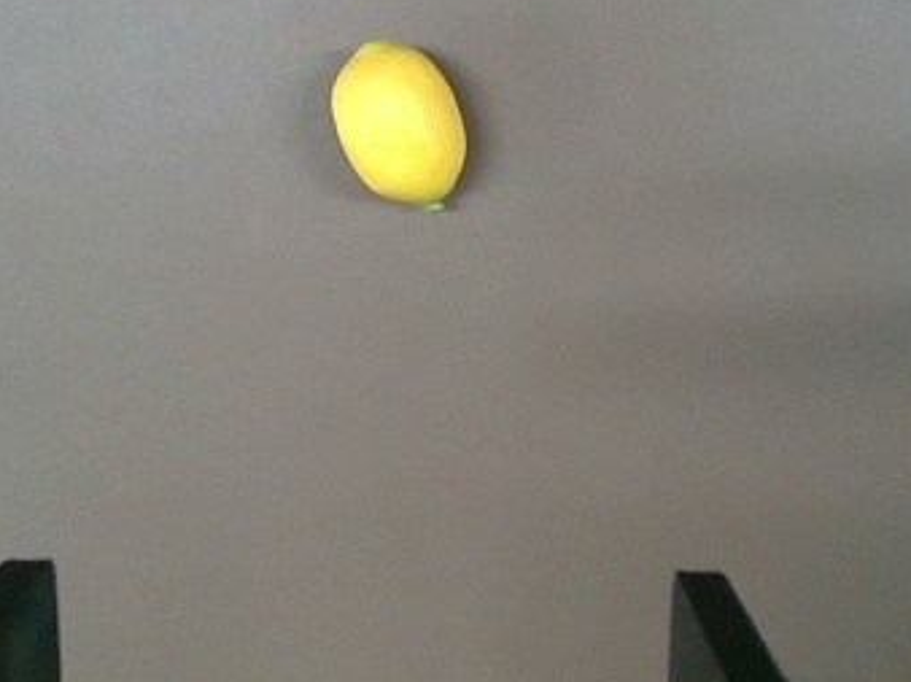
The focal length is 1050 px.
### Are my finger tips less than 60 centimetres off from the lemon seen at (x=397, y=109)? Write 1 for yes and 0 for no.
1

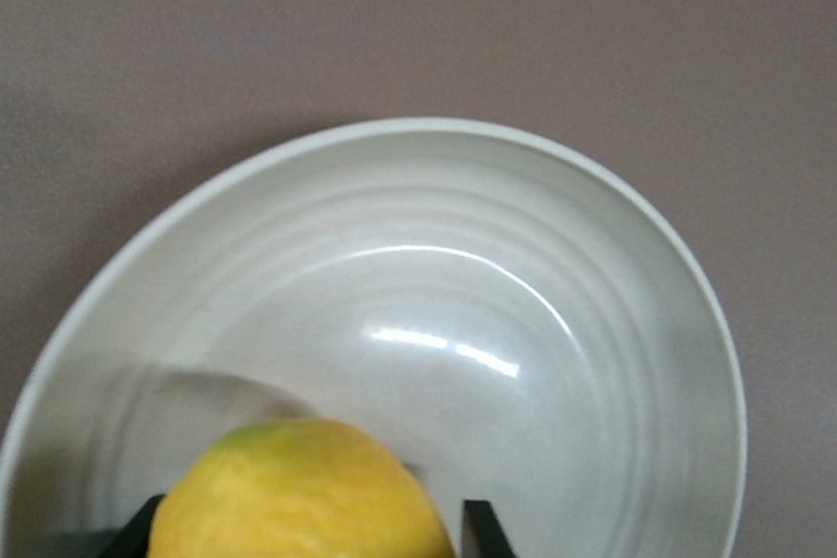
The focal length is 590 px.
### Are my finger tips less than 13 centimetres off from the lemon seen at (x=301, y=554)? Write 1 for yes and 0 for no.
1

